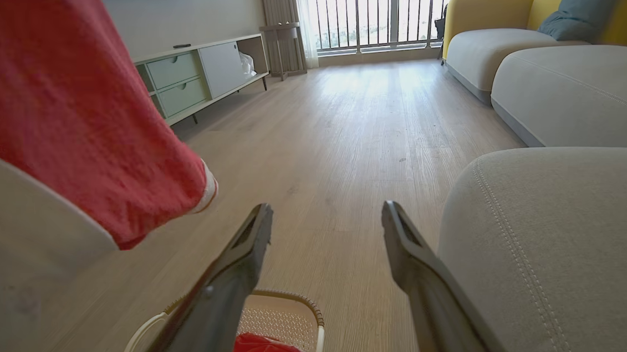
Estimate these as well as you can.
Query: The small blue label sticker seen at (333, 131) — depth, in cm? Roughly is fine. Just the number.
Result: small blue label sticker not found
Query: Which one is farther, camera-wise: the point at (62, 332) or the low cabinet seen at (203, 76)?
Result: low cabinet seen at (203, 76)
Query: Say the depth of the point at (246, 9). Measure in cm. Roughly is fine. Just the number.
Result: 282
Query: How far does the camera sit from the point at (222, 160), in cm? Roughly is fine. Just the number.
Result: 140
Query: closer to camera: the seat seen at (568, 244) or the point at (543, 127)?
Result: seat seen at (568, 244)
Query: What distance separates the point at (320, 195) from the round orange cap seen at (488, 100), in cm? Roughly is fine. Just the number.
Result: not in frame
